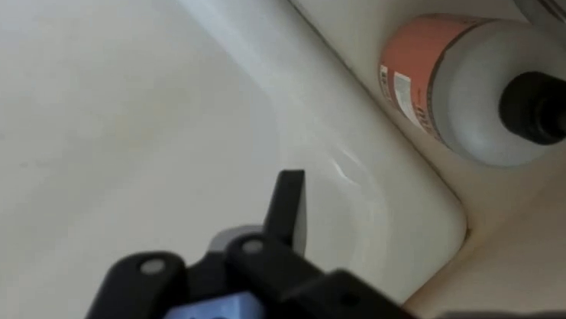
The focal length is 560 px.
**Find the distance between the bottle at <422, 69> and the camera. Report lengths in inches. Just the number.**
10.3

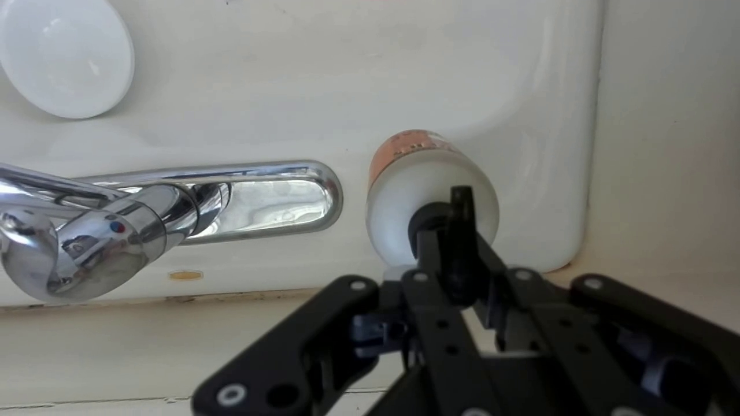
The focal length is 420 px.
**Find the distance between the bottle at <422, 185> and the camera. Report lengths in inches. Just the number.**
7.5

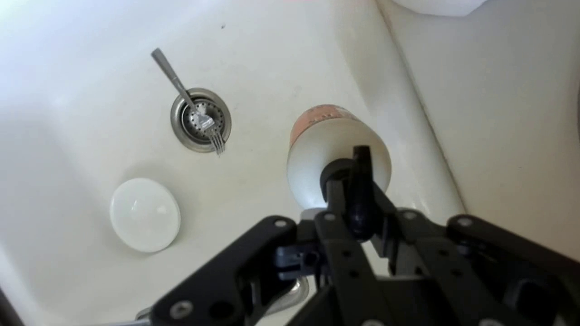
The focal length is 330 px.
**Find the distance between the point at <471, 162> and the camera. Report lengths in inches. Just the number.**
12.9

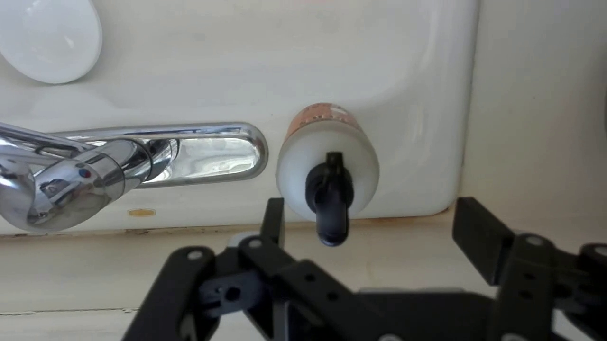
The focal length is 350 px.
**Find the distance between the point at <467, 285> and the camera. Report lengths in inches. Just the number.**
11.2

